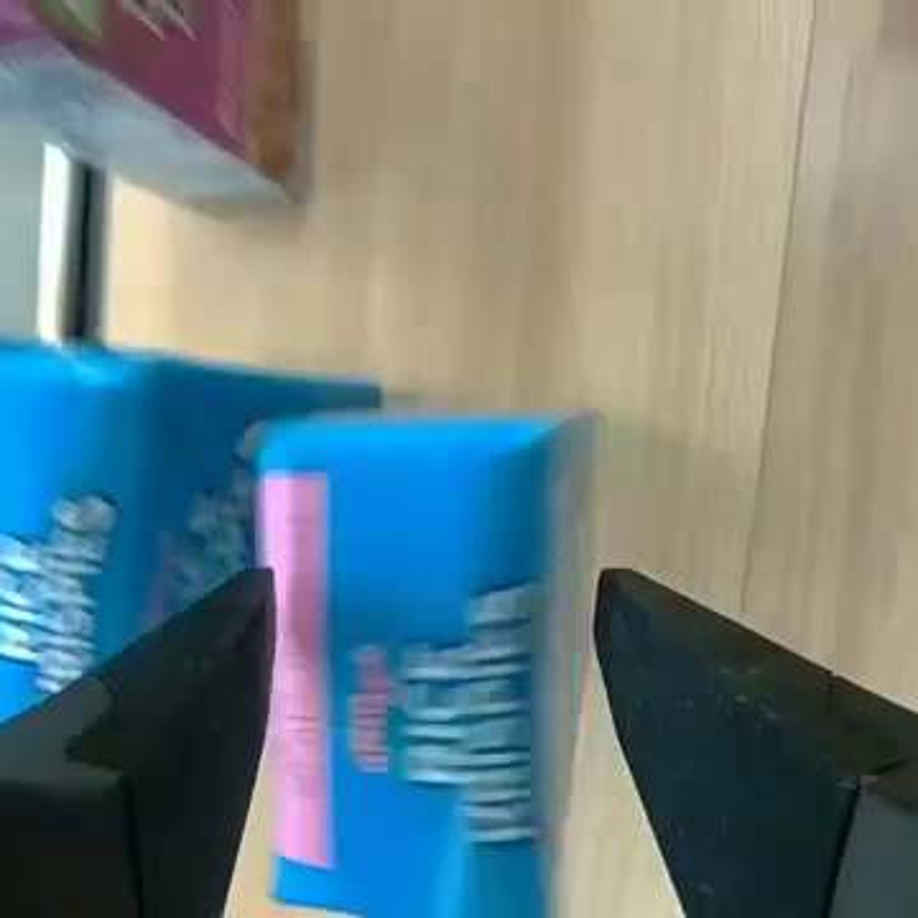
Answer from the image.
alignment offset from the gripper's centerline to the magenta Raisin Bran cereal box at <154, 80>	left 0.05 meters, then up 0.07 meters
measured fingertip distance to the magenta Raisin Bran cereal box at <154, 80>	0.12 meters
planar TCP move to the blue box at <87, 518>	left 0.05 meters, then up 0.01 meters
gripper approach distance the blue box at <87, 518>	0.01 meters
